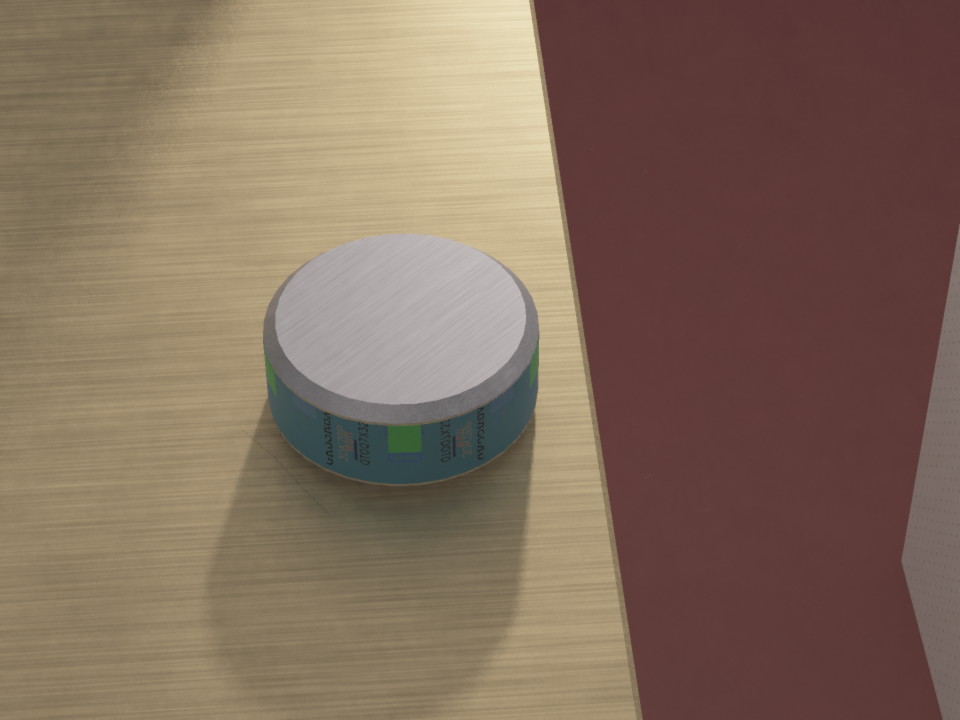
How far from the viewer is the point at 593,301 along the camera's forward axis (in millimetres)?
2030

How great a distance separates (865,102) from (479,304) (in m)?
1.514

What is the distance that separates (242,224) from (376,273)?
0.088 metres

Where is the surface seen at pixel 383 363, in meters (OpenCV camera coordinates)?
(-0.029, 0.001, 0.743)

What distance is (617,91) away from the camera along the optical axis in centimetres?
223.2

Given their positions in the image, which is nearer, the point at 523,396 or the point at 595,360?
the point at 523,396

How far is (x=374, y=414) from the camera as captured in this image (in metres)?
0.731

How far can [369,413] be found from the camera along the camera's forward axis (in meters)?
0.731

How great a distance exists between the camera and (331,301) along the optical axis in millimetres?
763

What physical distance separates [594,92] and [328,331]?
1504mm

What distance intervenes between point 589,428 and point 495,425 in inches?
1.52

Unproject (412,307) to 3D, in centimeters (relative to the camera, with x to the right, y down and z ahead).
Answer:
(-2.1, -1.6, 76.1)

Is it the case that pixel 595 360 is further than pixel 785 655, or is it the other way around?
pixel 595 360

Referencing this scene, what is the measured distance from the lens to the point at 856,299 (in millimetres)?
2031

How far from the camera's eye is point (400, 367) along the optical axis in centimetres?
74.1

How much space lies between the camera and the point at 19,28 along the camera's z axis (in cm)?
92.4

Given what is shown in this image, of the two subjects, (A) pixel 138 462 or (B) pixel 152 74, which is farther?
(B) pixel 152 74
